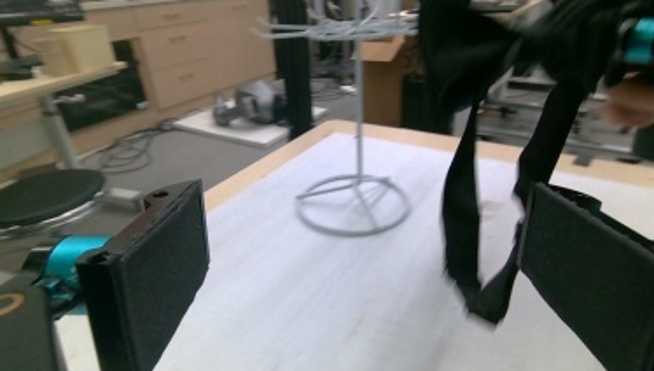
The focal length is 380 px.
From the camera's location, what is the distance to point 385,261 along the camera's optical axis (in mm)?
373

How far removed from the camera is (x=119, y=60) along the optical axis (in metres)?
2.429

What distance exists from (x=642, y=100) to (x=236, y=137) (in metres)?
2.337

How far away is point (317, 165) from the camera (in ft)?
1.876

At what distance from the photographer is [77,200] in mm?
989

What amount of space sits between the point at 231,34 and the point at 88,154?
56.96 inches

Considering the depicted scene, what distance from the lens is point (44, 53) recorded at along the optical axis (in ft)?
4.257

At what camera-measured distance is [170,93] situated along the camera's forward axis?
277.9 centimetres

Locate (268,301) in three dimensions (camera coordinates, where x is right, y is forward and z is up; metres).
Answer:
(-0.052, 0.336, -0.103)

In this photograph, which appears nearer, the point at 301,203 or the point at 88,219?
the point at 301,203

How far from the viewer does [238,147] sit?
234.3cm

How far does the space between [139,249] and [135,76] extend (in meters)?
2.918

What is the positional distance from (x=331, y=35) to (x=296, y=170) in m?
0.247

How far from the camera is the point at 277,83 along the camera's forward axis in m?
2.627

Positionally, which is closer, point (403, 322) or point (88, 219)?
point (403, 322)

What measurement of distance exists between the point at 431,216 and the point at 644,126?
231 millimetres

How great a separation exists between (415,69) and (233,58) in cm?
158.7

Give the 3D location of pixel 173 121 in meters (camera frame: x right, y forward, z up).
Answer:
(-1.119, 2.762, 0.468)

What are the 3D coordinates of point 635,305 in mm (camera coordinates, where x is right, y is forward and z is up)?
(50, 62, -19)

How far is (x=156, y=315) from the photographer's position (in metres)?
0.069

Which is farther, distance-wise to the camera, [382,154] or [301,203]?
[382,154]

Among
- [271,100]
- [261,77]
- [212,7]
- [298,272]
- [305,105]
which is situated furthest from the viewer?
[261,77]

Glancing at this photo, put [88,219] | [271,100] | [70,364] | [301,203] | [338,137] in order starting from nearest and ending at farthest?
[70,364] → [301,203] → [338,137] → [88,219] → [271,100]
